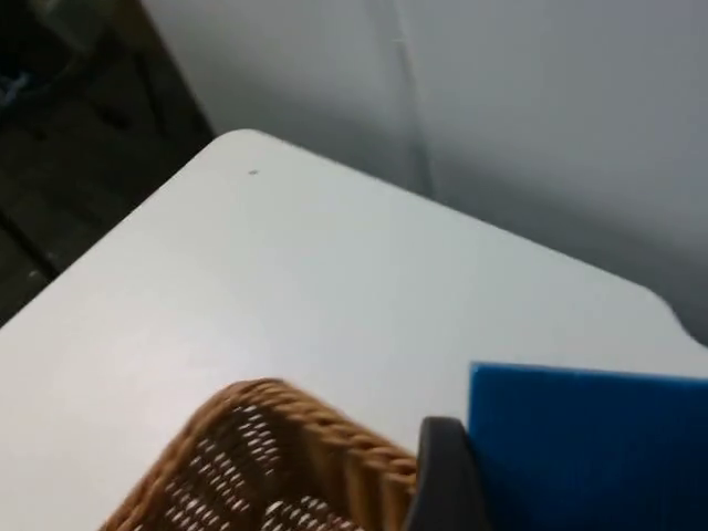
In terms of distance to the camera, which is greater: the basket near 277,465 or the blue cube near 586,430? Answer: basket
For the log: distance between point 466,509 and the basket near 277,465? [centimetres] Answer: 35
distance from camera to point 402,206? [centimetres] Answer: 65
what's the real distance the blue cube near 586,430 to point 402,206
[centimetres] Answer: 55
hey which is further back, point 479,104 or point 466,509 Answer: point 479,104
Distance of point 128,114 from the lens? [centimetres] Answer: 218
